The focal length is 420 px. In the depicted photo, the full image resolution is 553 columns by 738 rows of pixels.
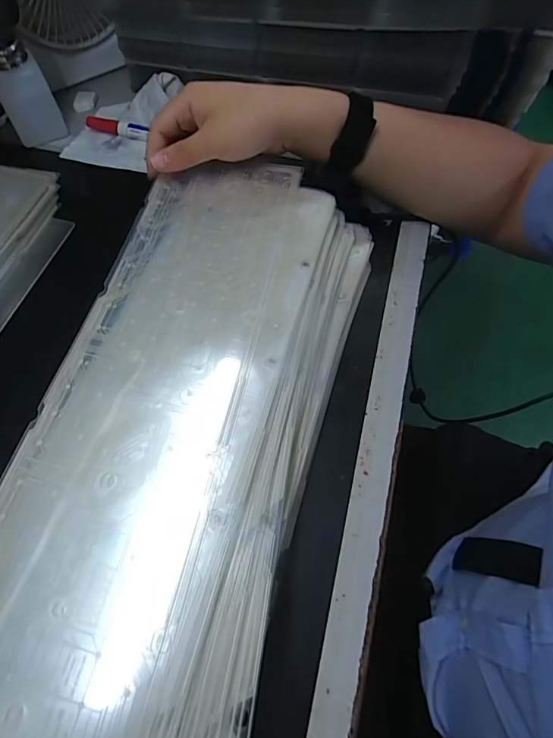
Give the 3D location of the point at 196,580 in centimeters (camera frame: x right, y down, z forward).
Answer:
(-4.4, 10.7, 23.3)

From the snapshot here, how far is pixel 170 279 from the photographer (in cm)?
31.0

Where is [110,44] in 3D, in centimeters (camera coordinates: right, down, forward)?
(-21.2, -41.4, 47.5)

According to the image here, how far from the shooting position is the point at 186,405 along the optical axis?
272mm

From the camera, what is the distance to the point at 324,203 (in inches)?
13.62

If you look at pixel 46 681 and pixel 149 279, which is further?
pixel 149 279

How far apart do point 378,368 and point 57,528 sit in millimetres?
245

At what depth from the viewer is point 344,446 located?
318 millimetres

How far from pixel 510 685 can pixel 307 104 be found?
0.454m

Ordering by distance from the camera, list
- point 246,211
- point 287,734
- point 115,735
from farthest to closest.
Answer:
1. point 246,211
2. point 287,734
3. point 115,735

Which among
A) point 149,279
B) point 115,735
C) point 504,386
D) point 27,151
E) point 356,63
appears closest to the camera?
point 115,735

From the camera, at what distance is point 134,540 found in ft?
0.783

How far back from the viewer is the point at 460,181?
1.204 feet

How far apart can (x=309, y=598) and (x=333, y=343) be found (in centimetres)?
17.0

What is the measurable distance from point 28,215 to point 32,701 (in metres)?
0.375

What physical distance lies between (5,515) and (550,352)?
1577 millimetres

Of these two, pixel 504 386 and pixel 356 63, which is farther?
pixel 504 386

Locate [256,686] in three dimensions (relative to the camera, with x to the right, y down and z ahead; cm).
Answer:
(-1.2, 15.3, 22.9)

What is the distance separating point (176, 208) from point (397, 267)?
0.670 ft

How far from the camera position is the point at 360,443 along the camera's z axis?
0.319 metres

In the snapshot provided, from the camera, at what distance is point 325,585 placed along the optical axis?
0.281 meters

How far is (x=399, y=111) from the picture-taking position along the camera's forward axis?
1.126 ft

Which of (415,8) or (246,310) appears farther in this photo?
(415,8)
